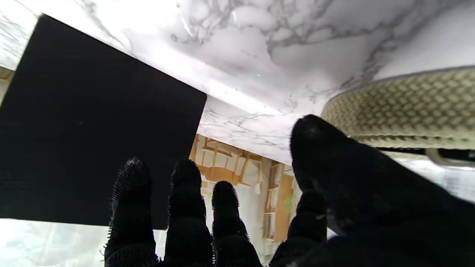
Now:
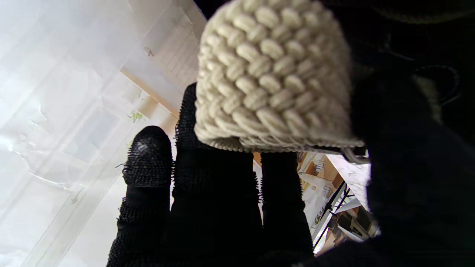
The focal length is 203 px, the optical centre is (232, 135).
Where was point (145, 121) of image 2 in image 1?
hidden
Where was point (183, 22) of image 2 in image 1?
hidden
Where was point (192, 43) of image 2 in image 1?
hidden
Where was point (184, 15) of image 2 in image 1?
hidden
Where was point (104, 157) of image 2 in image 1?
[82, 236]
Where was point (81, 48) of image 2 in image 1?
hidden
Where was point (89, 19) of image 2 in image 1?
hidden
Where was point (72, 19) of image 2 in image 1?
hidden
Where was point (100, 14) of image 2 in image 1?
hidden
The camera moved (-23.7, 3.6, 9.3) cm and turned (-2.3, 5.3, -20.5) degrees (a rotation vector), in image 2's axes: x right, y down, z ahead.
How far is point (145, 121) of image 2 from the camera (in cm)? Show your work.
In image 1: hidden, so can't triangulate
Depth by eye ≈ 39.9 cm
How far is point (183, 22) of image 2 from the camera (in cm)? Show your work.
In image 1: hidden, so can't triangulate
Depth by eye ≈ 41.7 cm
